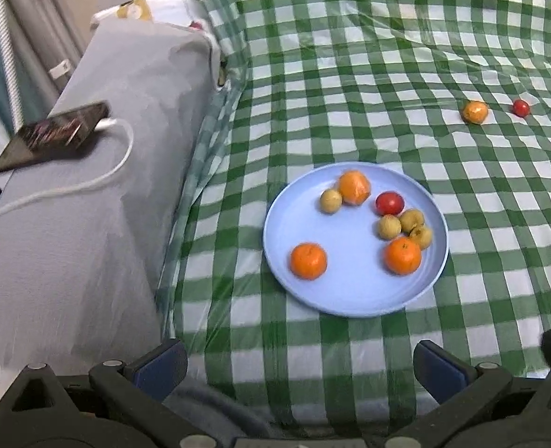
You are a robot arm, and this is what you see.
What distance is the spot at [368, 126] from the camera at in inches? 19.0 in
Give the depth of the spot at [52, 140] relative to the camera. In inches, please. 12.0 in
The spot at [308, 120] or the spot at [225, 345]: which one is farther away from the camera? the spot at [308, 120]
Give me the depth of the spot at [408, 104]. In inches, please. 19.6 in
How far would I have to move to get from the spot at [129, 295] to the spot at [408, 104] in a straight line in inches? 18.6 in
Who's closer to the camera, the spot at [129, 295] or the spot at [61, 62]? the spot at [129, 295]
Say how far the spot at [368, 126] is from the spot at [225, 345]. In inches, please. 14.0 in
